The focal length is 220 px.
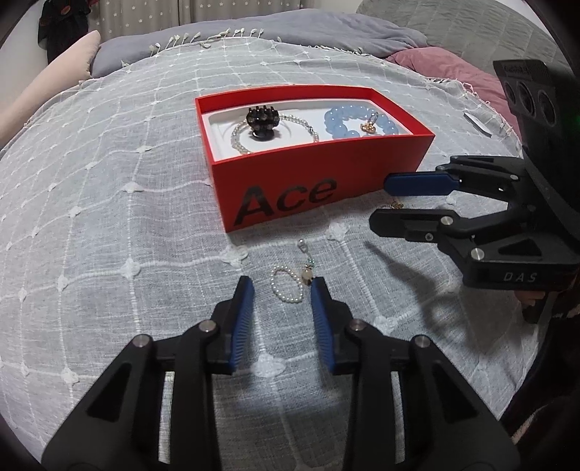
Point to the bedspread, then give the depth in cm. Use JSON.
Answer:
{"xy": [109, 217], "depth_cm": 13.7}

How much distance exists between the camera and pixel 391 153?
0.141 metres

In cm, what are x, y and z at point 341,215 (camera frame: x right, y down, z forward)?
(4.4, -1.0, 15.6)

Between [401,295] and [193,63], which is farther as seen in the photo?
[193,63]

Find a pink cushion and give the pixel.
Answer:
(435, 63)

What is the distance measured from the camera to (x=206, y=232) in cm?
13.9

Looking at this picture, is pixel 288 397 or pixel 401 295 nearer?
pixel 288 397

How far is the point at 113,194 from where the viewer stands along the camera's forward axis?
0.150 metres

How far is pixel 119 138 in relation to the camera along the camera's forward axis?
0.659 ft

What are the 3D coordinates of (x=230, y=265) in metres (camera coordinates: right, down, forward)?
(-0.030, 0.022, 0.128)

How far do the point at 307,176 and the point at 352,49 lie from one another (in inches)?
33.11

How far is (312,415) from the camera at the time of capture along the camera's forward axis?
82 mm

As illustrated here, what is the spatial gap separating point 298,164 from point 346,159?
0.034 metres

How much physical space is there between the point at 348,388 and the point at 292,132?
0.558 ft

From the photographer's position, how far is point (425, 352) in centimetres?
5.7

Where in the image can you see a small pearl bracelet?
(287, 286)

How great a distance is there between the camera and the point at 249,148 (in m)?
0.141

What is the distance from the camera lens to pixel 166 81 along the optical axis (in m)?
0.314

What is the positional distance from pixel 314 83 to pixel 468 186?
305mm
